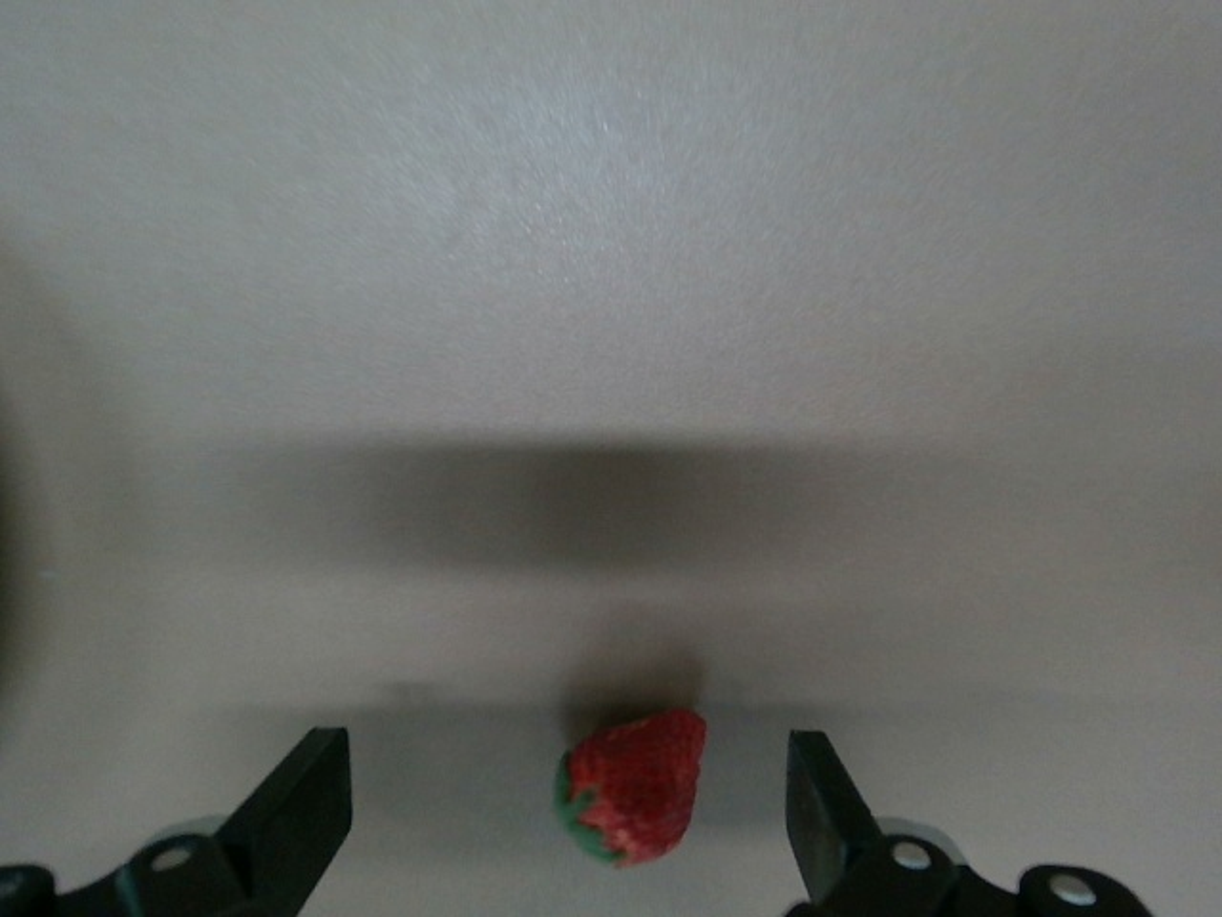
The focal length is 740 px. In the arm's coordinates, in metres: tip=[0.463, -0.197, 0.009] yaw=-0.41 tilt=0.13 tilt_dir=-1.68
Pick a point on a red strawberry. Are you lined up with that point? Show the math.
Red strawberry: at (625, 784)
Where the gripper would land: (570, 746)
Error right in the image ≈ 0.011 m
Error up in the image ≈ -0.001 m
Image right, in the arm's axes = (cos(yaw), sin(yaw)) = (cos(-0.41), sin(-0.41)) = (0.917, -0.399)
Image up, in the arm's axes = (-sin(yaw), cos(yaw)) = (0.399, 0.917)
Move = error right * image right + error up * image up = 0.011 * (0.917, -0.399) + (-0.001) * (0.399, 0.917) = (0.010, -0.005) m
New position = tip + move = (0.463, -0.197) + (0.010, -0.005) = (0.473, -0.202) m
Length of the move = sqrt(0.010^2 + (-0.005)^2) = 0.011 m
Lined up (within 0.02 m)? 0.011 < 0.02, so yes
